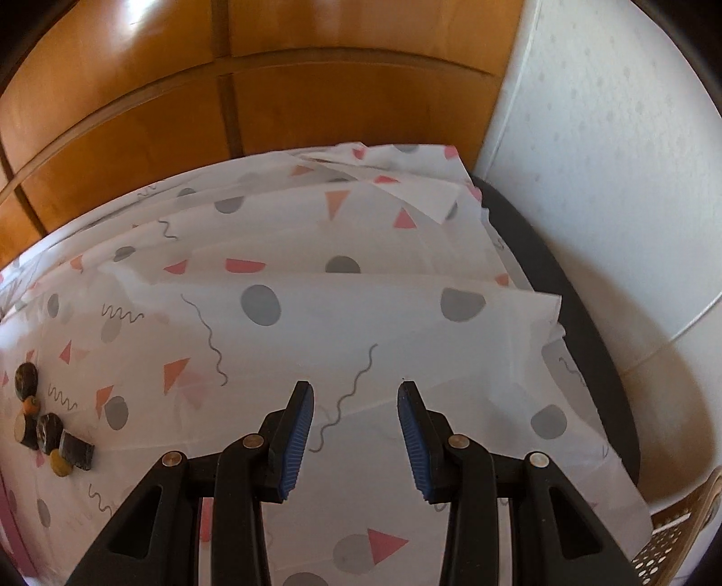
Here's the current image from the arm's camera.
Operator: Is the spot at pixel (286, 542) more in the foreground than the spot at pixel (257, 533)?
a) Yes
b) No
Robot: b) No
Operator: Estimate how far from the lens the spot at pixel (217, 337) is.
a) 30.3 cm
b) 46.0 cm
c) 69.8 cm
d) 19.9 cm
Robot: d) 19.9 cm
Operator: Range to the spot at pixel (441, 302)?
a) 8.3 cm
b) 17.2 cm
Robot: b) 17.2 cm
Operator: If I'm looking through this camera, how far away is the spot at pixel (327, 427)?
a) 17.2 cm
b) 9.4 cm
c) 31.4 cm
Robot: a) 17.2 cm
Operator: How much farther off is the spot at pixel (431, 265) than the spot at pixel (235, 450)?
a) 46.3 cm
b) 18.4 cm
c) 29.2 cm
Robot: b) 18.4 cm
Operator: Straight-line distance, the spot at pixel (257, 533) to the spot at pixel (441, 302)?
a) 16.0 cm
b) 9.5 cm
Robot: a) 16.0 cm
